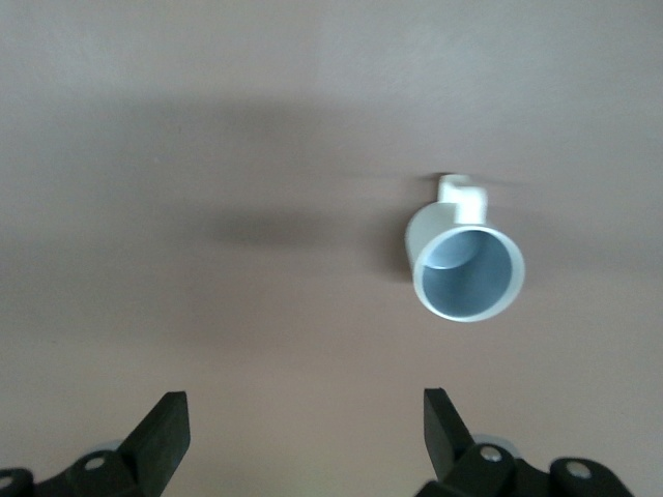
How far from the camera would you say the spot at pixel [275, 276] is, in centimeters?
The camera is 43.5 cm from the spot at pixel [275, 276].

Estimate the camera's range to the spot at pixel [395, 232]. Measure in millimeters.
Maybe 407 mm.

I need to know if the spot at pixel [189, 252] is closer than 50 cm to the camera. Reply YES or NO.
YES

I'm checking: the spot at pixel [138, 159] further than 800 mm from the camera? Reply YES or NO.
NO

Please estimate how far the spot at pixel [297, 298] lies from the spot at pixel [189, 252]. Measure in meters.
0.128 m

